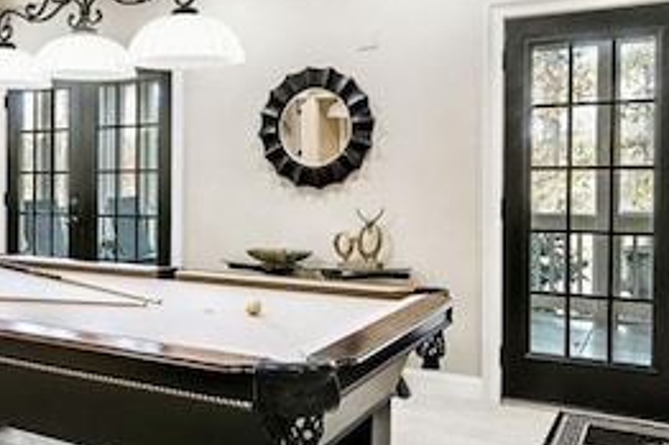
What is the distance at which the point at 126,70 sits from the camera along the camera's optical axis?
2662mm

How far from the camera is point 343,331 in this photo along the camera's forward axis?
2.32 metres

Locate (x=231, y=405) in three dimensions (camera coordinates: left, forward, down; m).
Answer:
(0.25, 1.80, 0.43)

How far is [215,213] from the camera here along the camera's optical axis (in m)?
5.01

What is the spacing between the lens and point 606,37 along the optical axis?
4257 millimetres

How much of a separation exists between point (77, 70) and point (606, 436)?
3.03 m

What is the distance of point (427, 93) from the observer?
4524 mm

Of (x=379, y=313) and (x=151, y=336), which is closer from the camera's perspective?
(x=151, y=336)

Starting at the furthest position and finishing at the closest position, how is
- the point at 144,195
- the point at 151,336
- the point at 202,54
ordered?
the point at 144,195 > the point at 202,54 > the point at 151,336

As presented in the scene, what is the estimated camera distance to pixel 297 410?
66.5 inches

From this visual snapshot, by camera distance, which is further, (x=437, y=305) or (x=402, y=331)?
(x=437, y=305)

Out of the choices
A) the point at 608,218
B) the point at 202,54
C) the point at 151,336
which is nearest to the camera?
the point at 151,336

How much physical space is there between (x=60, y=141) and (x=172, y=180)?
118cm

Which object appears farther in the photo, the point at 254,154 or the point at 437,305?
the point at 254,154

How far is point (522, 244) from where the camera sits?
14.6ft

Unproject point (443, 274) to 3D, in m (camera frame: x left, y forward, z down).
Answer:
(-0.56, 4.52, 0.29)

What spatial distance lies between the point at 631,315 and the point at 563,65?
1340 mm

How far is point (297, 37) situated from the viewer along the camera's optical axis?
4.76 meters

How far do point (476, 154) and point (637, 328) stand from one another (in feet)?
3.87

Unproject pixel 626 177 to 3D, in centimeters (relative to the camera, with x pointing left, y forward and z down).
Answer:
(-142, 428, -23)

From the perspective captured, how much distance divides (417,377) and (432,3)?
2.16m

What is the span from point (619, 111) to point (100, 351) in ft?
10.7

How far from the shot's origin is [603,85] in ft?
14.1
